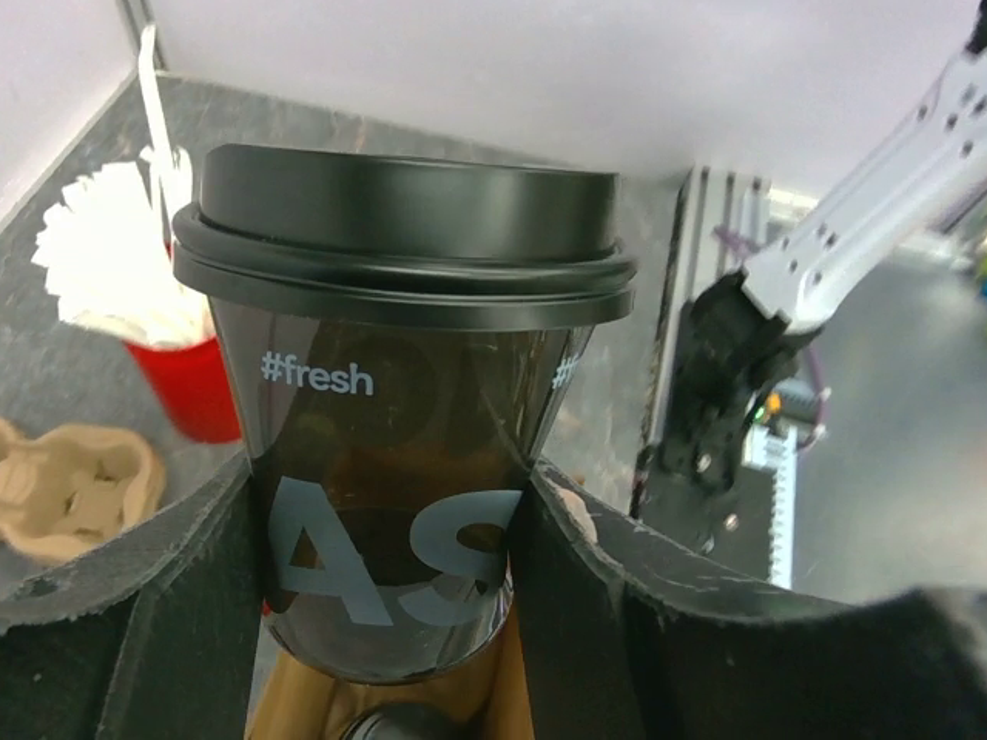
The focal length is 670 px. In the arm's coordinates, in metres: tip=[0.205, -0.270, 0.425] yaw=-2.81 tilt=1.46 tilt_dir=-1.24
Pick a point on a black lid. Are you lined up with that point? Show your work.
Black lid: pixel (375, 239)
Spot straight below the gripper: (388, 455)
Gap right in the image ≈ 0.000 m
Gap up in the image ≈ -0.001 m
Image right, in the arm's axes = (cos(yaw), sin(yaw)) = (cos(-2.81), sin(-2.81)) = (-0.946, -0.326)
Image up, in the arm's axes = (-sin(yaw), cos(yaw)) = (0.326, -0.946)
Move = gap right × image right + gap up × image up = 0.000 × (-0.946, -0.326) + (-0.001) × (0.326, -0.946) = (0.000, 0.001) m
Target = tip + move = (0.205, -0.270) + (0.000, 0.001) = (0.205, -0.269) m
Length of the move = √(0.000² + 0.001²) = 0.001 m
Lined up (within 0.02 m)? 0.001 < 0.02, so yes
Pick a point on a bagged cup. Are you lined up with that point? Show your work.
Bagged cup: pixel (412, 281)
Spot straight below the gripper: (388, 455)
Gap right in the image ≈ 0.004 m
Gap up in the image ≈ -0.007 m (as if seen from straight overhead; perspective puts the point's pixel above the landing spot)
Image right, in the arm's axes = (cos(yaw), sin(yaw)) = (cos(-2.81), sin(-2.81)) = (-0.946, -0.326)
Image up, in the arm's axes = (-sin(yaw), cos(yaw)) = (0.326, -0.946)
Move = gap right × image right + gap up × image up = 0.004 × (-0.946, -0.326) + (-0.007) × (0.326, -0.946) = (-0.006, 0.005) m
Target = tip + move = (0.205, -0.270) + (-0.006, 0.005) = (0.199, -0.265) m
Length of the move = √((-0.006)² + 0.005²) = 0.008 m
Lined up (within 0.02 m)? 0.008 < 0.02, so yes
